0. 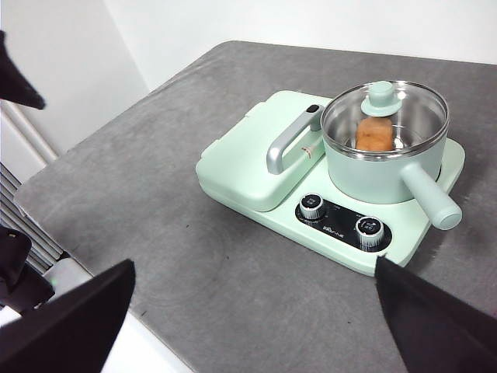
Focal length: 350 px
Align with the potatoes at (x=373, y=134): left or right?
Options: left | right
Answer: right
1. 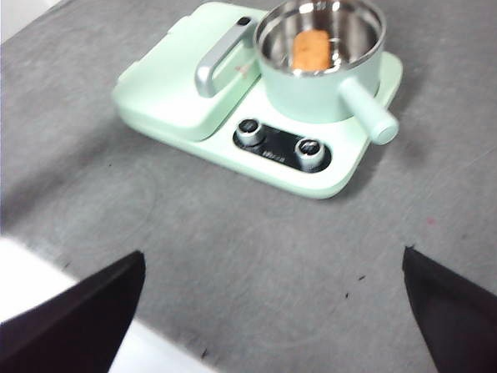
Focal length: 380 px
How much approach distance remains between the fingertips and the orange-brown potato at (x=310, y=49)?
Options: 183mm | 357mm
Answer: 357mm
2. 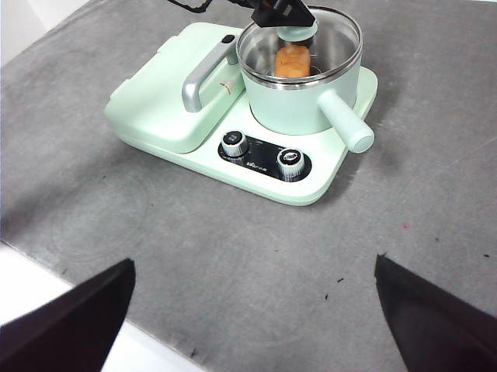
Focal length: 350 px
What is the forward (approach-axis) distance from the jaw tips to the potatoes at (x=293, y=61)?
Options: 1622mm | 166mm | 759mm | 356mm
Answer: 356mm
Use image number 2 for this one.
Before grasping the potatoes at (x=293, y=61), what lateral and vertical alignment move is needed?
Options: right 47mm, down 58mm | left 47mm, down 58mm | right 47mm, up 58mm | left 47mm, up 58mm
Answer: right 47mm, up 58mm
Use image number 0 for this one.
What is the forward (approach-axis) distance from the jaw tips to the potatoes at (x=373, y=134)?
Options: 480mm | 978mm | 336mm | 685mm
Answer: 336mm
